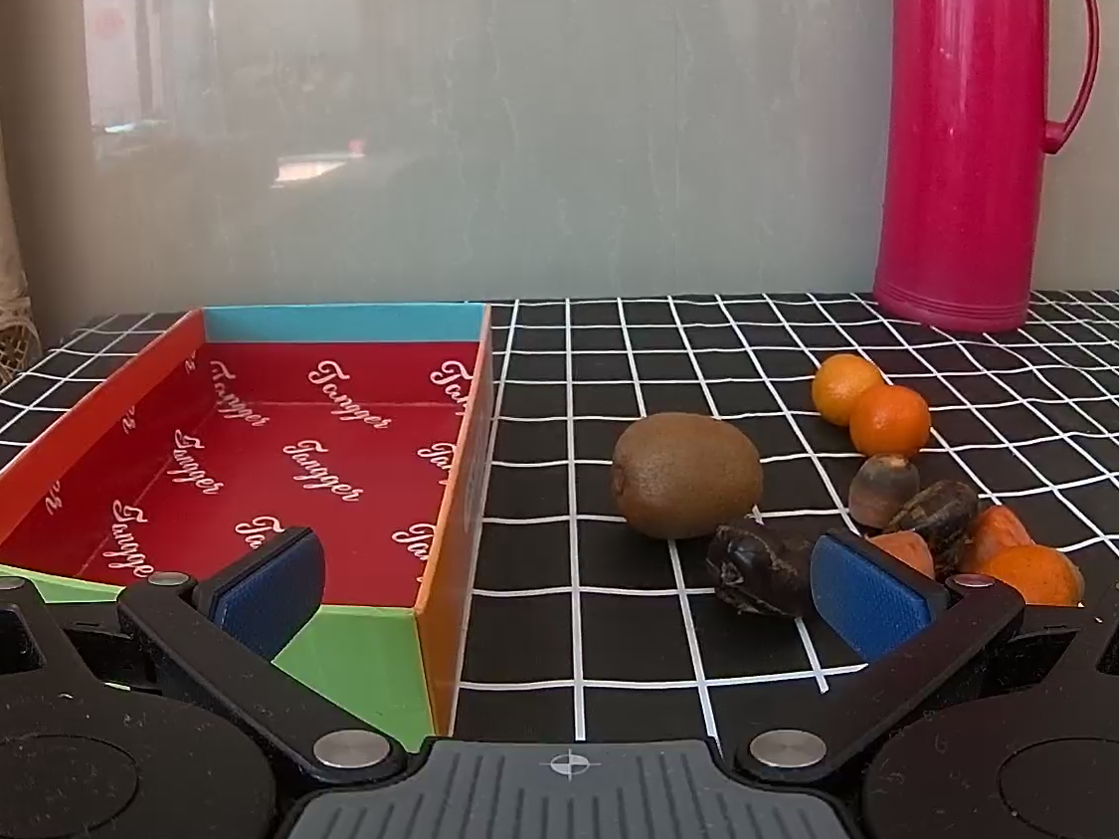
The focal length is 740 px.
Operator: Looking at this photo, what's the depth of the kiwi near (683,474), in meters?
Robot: Maybe 0.264 meters.
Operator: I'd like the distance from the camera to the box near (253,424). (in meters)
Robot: Maybe 0.365 meters.
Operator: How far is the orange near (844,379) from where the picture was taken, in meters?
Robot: It's 0.352 meters away.
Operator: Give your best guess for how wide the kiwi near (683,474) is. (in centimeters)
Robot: 5.8 centimeters, roughly.
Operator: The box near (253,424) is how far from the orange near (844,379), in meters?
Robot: Looks like 0.305 meters.
